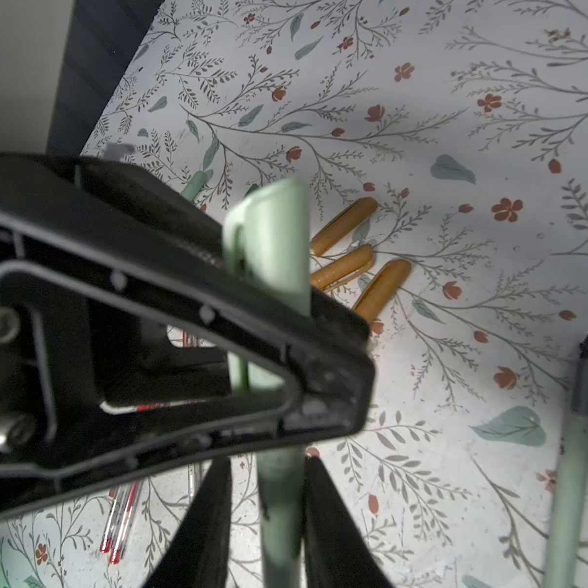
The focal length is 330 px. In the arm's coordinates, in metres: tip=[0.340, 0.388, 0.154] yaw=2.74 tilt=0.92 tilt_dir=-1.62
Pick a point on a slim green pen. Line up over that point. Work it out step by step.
Slim green pen: at (580, 421)
Where the gripper would land: (362, 452)
Error right in the picture ≈ 0.111 m
Error up in the picture ≈ 0.017 m
Picture right, in the arm's axes = (cos(yaw), sin(yaw)) = (cos(2.74), sin(2.74)) = (-0.920, 0.391)
Picture up, in the arm's axes = (-sin(yaw), cos(yaw)) = (-0.391, -0.920)
Move = error right × picture right + error up × picture up = 0.111 × (-0.920, 0.391) + 0.017 × (-0.391, -0.920) = (-0.109, 0.028) m
Goal = tip + move = (0.340, 0.388) + (-0.109, 0.028) = (0.231, 0.416) m
Distance to move = √((-0.109)² + 0.028²) = 0.113 m
Lined up before the move (within 0.02 m)? 0.113 ≥ 0.02, so no
